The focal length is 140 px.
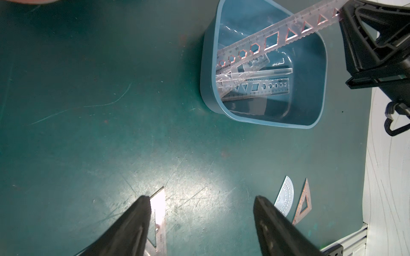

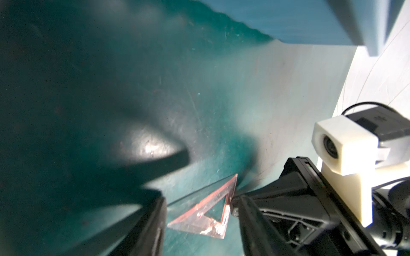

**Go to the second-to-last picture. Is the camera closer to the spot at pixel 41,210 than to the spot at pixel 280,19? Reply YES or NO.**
YES

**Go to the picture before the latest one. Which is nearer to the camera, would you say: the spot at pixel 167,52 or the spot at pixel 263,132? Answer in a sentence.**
That's the spot at pixel 167,52.

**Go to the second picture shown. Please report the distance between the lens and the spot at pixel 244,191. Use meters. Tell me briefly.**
0.182 meters.

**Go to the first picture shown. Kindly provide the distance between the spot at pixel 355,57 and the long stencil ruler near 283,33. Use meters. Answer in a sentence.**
My estimate is 0.083 meters.

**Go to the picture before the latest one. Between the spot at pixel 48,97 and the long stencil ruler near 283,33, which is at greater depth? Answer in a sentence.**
The long stencil ruler near 283,33 is the farther one.

